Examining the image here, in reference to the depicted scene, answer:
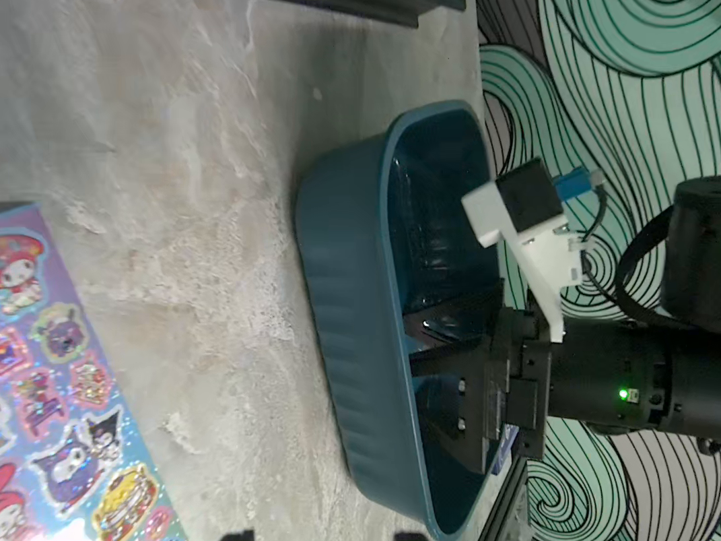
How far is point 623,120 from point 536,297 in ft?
1.16

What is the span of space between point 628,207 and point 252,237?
0.48m

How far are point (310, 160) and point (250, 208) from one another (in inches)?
2.26

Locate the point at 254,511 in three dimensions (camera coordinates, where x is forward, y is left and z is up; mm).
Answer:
(226, 56, -117)

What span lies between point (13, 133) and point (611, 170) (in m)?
0.57

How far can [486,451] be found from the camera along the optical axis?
0.25m

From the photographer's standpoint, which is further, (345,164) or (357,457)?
(357,457)

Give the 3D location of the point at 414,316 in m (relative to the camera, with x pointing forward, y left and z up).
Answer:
(0.355, -0.040, -0.034)

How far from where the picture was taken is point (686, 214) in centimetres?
24.0

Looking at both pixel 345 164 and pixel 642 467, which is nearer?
pixel 345 164

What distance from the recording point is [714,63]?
486 millimetres

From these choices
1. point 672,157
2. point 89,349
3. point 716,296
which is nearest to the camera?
point 89,349

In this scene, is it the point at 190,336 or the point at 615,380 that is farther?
the point at 615,380

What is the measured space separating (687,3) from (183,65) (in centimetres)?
51.5

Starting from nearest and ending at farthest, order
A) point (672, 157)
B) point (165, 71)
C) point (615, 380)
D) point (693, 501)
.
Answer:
point (165, 71), point (615, 380), point (672, 157), point (693, 501)

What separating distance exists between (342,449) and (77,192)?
213 millimetres

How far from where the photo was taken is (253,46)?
9.12 inches

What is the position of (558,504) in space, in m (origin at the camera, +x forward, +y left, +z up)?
(0.693, -0.294, -0.331)

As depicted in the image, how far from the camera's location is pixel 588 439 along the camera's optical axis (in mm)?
642

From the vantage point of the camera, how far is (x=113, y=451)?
0.16 metres

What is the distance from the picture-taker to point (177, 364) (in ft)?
0.62

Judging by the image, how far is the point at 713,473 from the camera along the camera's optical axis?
0.58 meters

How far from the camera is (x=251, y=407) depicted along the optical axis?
226 mm
